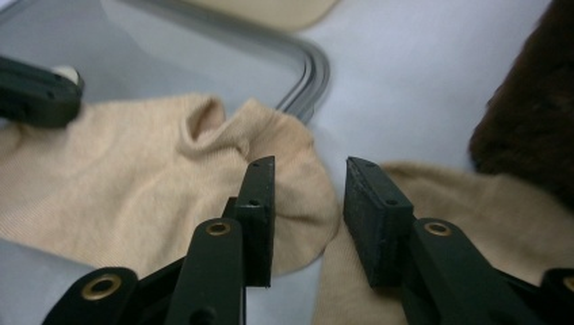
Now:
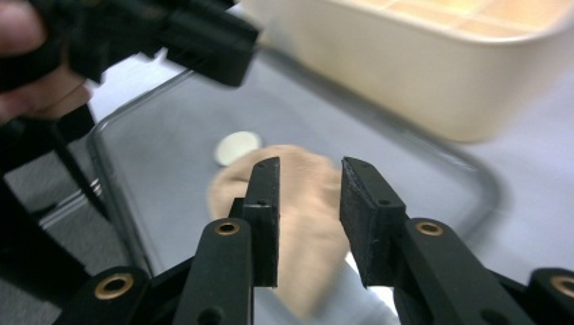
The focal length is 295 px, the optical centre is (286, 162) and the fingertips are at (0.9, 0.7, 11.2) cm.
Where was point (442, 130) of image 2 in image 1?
[274, 20]
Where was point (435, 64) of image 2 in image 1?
out of view
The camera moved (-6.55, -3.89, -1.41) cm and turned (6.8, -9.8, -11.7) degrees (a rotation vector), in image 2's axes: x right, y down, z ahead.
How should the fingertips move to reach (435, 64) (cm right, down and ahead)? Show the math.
Match in image 1: out of view, so can't triangulate
Depth by eye ≈ 15.9 cm
Right of the camera = (x - centre x) * depth / focal length = (435 - 286) * 15.9 / 295 = 8.0 cm
Down from the camera = (y - centre y) * depth / focal length = (64 - 162) * 15.9 / 295 = -5.3 cm
From the fingertips = (right, down, depth) - fingertips = (8.0, -5.3, 15.9) - (0.9, 0.7, 11.2) = (7.1, -6.0, 4.7) cm
Between the fingers? no
